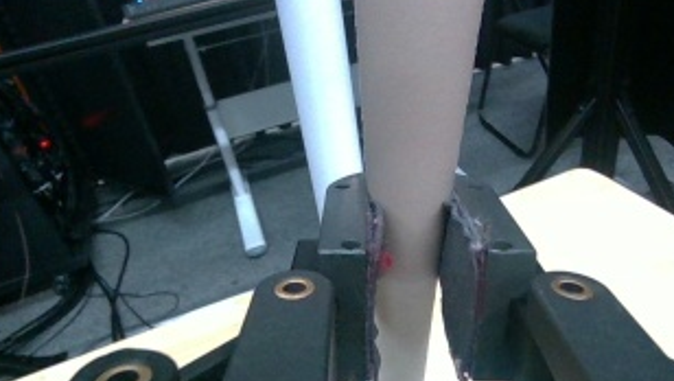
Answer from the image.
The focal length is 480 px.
1. I need to know which of pixel (189, 202) and the pale beige tapered stick seen at (421, 68) is farther from the camera.
A. the pale beige tapered stick seen at (421, 68)
B. pixel (189, 202)
B
2. Estimate how far pixel (189, 202) lies from the pale beige tapered stick seen at (421, 68) in the physical scene.
A. 2.9 ft
B. 13.5 ft
C. 29.2 ft
D. 6.3 ft
D
3. Estimate how far from the lens pixel (68, 371) is.
A. 1.1 ft
B. 1.6 ft
B
4. From pixel (567, 22), how far is pixel (68, 371)?
A. 3.2 ft
B. 4.8 ft
B
